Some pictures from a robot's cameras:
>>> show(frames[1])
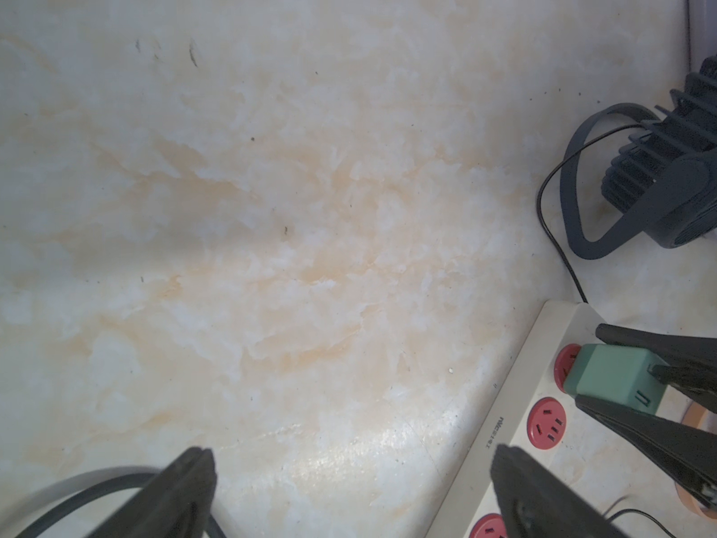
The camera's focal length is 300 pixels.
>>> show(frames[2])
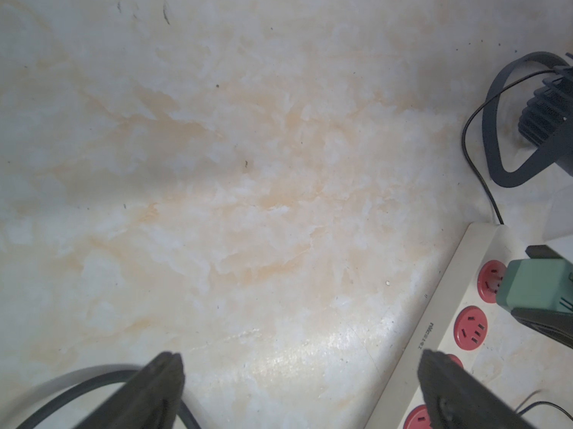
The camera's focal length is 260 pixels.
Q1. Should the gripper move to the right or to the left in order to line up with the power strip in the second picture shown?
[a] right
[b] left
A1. [a]

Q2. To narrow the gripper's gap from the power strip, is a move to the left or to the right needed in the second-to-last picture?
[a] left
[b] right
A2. [b]

